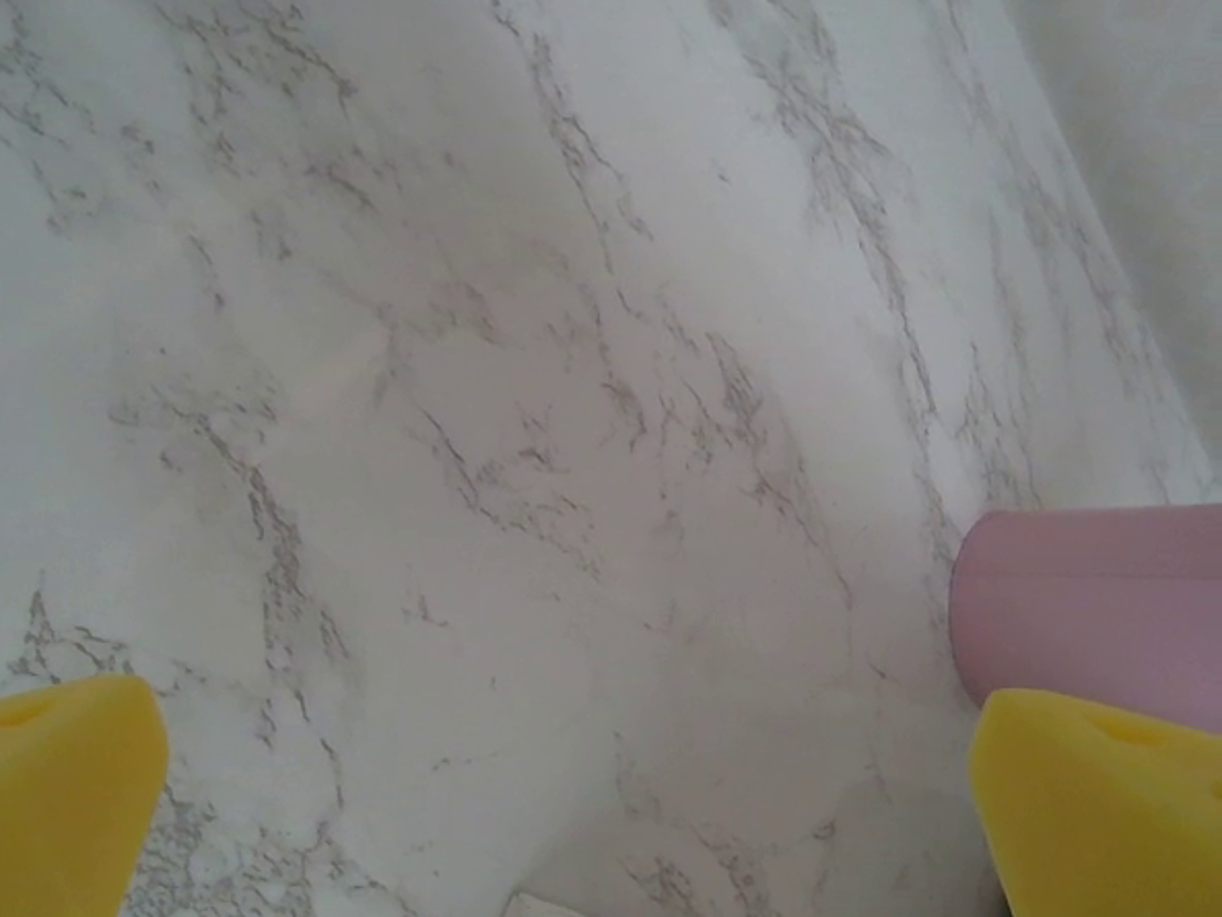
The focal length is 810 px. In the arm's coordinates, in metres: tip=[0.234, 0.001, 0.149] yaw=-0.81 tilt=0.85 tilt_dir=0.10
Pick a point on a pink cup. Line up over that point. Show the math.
Pink cup: at (1099, 602)
Going straight down, the gripper lands at: (263, 641)
Offset right in the image ≈ 0.315 m
Offset up in the image ≈ 0.011 m
Image right, in the arm's axes = (cos(yaw), sin(yaw)) = (cos(-0.81), sin(-0.81)) = (0.689, -0.724)
Image up, in the arm's axes = (-sin(yaw), cos(yaw)) = (0.724, 0.689)
Move = offset right × image right + offset up × image up = 0.315 × (0.689, -0.724) + 0.011 × (0.724, 0.689) = (0.225, -0.220) m
Goal = tip + move = (0.234, 0.001) + (0.225, -0.220) = (0.459, -0.219) m
Distance to move = √(0.225² + (-0.220)²) = 0.315 m
Lined up to begin with (within 0.02 m)? 0.315 ≥ 0.02, so no
